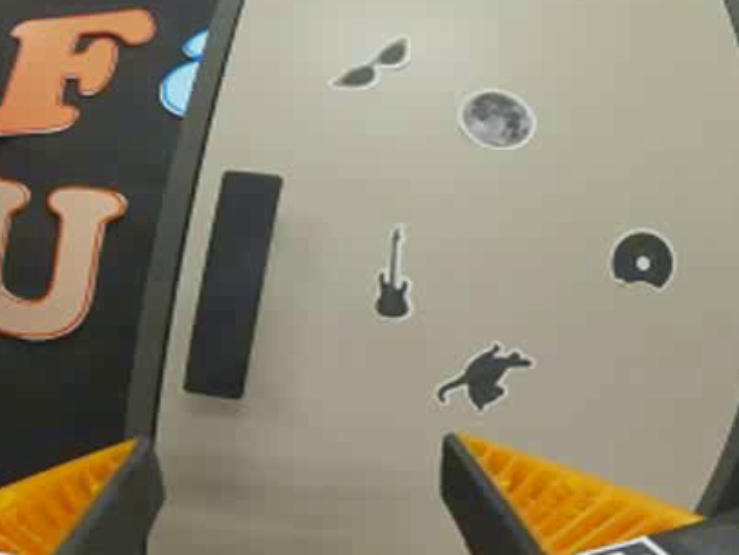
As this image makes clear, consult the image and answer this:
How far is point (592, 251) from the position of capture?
32.9 centimetres

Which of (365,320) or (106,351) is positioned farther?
(106,351)

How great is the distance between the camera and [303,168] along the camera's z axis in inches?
12.89

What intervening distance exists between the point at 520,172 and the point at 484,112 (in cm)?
4.8

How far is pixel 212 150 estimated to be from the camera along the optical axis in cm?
32.5

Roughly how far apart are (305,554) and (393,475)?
76 millimetres

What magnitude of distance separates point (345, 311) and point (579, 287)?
0.450ft

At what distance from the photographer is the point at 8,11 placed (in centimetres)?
76.9

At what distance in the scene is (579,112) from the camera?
341 millimetres

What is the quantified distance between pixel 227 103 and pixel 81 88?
2.066 ft

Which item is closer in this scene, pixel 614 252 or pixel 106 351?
pixel 614 252

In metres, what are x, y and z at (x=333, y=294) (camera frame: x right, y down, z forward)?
(-0.020, 0.011, 0.321)

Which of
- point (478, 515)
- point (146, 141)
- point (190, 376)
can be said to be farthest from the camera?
point (146, 141)

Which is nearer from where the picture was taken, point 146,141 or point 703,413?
point 703,413

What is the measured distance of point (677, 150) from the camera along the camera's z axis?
1.101 feet

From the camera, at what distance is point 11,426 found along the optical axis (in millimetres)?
802

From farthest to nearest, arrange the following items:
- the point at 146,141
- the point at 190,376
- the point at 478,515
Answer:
the point at 146,141 > the point at 190,376 > the point at 478,515

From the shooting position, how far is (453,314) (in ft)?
1.058

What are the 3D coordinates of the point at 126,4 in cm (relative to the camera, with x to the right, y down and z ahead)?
(-39.6, -51.1, 80.2)

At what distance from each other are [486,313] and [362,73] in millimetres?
179

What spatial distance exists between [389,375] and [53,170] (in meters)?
0.731

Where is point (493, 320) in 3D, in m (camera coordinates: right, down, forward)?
(0.070, 0.028, 0.323)

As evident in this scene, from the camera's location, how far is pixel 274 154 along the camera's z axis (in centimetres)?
32.7
